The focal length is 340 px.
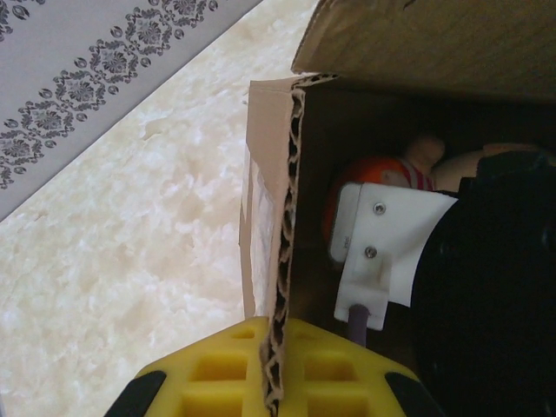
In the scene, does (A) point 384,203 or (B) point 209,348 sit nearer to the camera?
(B) point 209,348

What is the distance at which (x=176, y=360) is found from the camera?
6.8 cm

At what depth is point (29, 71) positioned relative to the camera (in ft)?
1.307

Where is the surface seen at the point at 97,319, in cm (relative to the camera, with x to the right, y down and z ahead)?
(-22.1, 13.7, 42.9)

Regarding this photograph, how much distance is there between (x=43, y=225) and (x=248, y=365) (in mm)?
548

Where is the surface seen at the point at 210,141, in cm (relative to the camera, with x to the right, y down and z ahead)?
(-8.1, -9.3, 45.1)

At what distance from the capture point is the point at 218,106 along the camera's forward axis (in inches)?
18.20

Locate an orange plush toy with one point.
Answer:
(368,170)

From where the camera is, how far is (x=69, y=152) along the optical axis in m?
0.507

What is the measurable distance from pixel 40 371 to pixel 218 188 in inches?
12.98

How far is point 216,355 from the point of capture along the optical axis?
7.1cm

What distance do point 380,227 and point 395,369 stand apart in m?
0.094

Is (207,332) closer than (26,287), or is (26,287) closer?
(207,332)

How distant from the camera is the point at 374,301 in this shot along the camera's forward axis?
0.499 ft

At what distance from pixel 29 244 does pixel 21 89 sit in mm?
224

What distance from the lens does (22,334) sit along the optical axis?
45.9 cm

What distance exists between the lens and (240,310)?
1.237 ft
